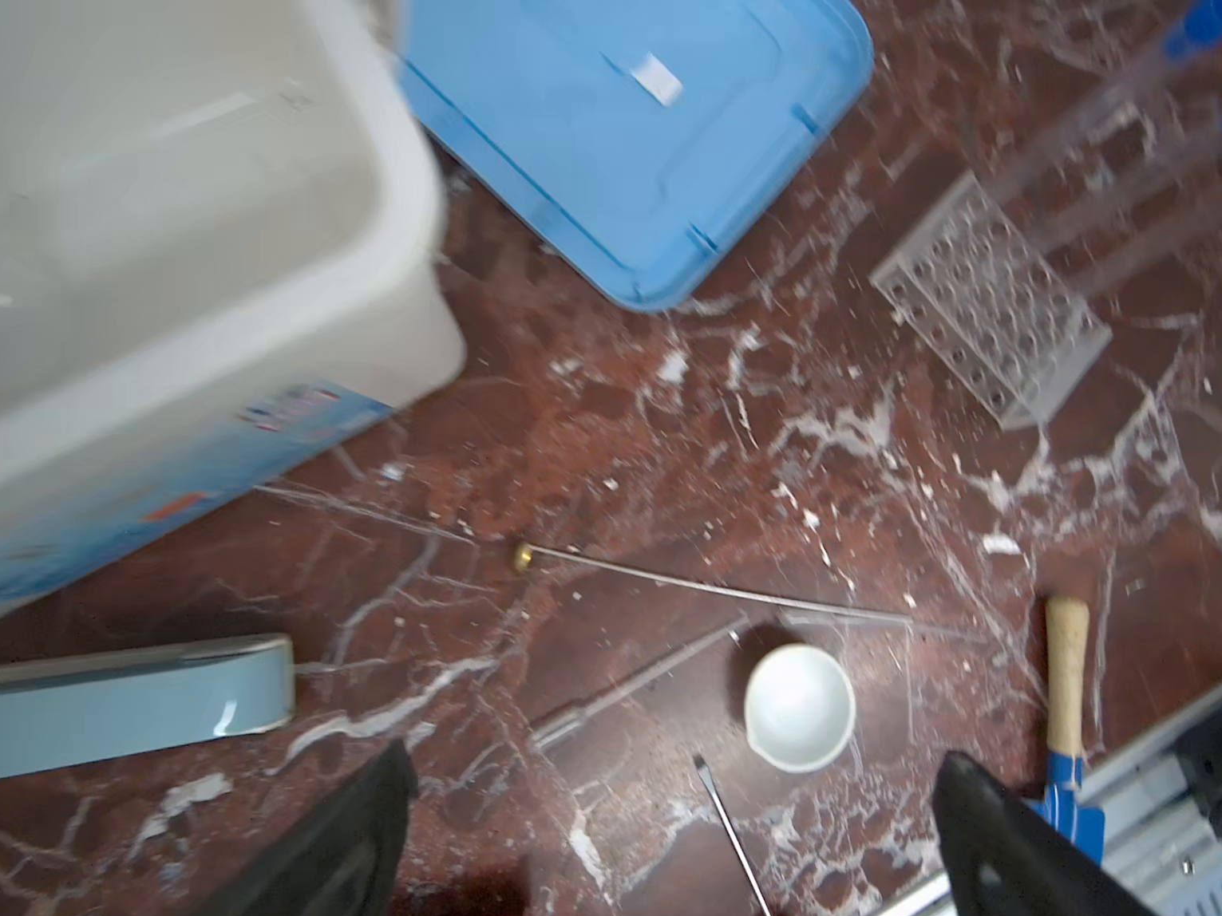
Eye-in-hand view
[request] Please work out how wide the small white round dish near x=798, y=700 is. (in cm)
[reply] 6.6 cm
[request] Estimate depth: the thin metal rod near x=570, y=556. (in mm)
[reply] 314 mm
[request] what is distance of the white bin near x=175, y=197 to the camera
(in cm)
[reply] 29.6 cm
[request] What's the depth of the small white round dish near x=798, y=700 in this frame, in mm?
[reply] 317 mm
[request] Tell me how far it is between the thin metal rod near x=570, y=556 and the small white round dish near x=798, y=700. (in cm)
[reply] 15.6 cm
